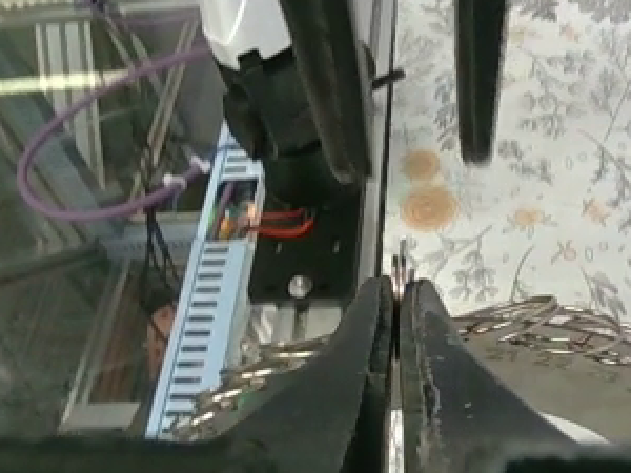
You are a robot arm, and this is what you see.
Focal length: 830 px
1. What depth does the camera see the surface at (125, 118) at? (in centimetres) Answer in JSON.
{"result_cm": 69.1}
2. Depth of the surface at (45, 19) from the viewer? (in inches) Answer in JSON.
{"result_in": 31.6}
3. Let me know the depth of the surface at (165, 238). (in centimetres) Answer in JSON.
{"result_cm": 60.1}
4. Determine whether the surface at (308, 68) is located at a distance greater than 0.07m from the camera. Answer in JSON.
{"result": true}
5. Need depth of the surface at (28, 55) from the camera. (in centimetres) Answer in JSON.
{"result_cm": 77.0}
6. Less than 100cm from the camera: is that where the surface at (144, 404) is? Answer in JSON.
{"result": true}
